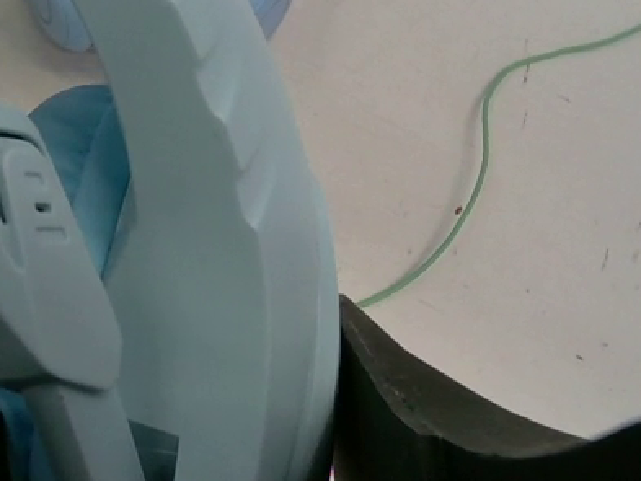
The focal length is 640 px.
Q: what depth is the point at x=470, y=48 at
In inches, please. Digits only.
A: 17.1
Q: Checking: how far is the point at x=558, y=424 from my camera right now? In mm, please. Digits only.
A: 396
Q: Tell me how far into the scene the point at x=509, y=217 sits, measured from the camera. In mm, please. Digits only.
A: 416
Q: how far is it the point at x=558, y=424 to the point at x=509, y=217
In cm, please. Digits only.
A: 12.8
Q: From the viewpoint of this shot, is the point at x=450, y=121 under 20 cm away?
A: no
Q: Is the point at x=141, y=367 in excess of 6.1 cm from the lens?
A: yes
